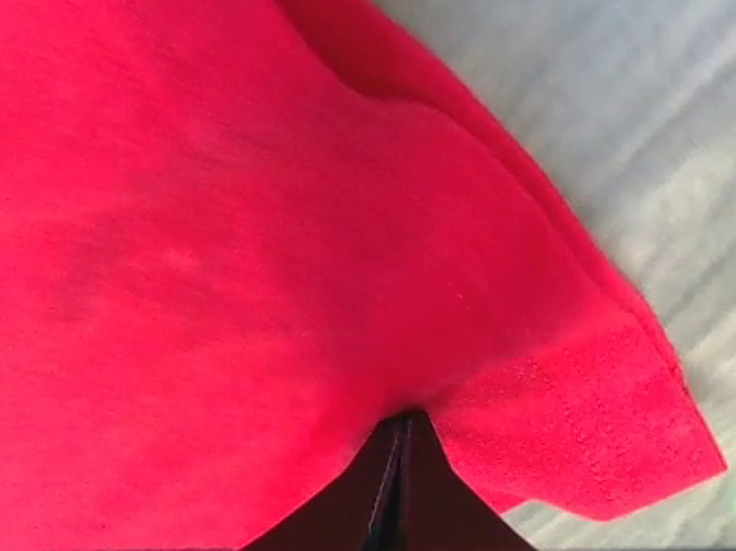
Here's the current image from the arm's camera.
Q1. As seen in the photo, which lies farther from the camera: point 578,19 or point 399,239?
A1. point 399,239

Q2. Tell me the distance between the camera and point 200,391.
A2. 6 in

Q3. From the camera, how far is point 187,537?
A3. 7 in

Q4. Guess how far point 388,468 is from the lens.
A4. 4 in

